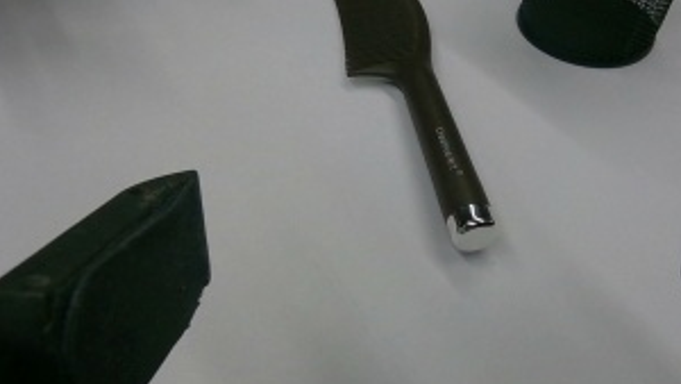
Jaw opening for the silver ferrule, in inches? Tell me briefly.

Best guess: 0.7 inches.

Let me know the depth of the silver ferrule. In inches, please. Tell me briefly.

About 7.1 inches from the camera.

